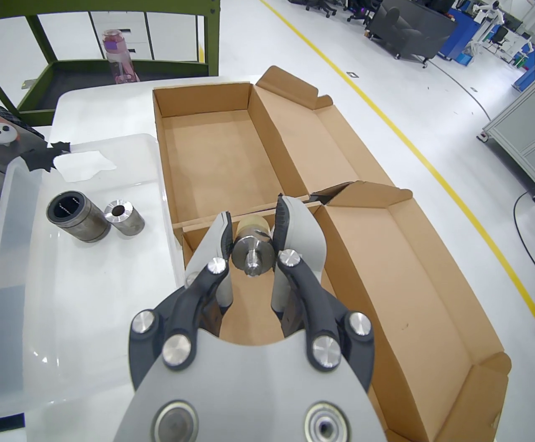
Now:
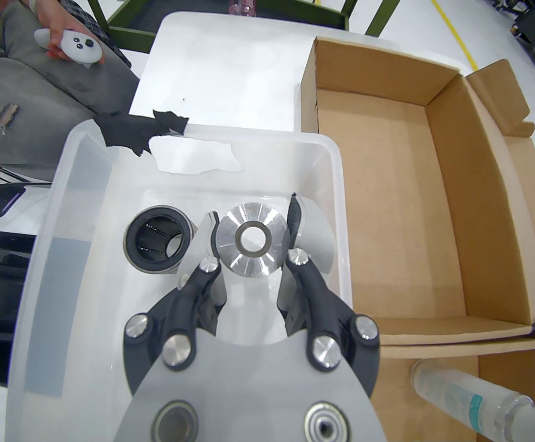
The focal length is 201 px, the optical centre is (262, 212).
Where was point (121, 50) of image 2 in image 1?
[33, 127]
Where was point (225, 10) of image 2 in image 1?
[112, 81]
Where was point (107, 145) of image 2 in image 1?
[30, 170]
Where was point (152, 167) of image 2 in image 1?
[61, 180]
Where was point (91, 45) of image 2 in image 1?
[7, 129]
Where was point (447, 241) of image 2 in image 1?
[270, 177]
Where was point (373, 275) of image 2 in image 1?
[223, 207]
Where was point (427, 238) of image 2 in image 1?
[257, 179]
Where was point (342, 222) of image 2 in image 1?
[158, 167]
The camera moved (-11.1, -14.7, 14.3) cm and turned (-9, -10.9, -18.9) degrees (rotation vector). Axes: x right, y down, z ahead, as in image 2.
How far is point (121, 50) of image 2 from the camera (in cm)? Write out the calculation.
Same point in image 1: (33, 127)
Lens distortion: too large to triangulate
Estimated depth ~ 52.7 cm
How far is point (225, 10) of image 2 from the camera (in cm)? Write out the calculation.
Same point in image 1: (112, 81)
Lens distortion: too large to triangulate
Estimated depth ~ 60.3 cm
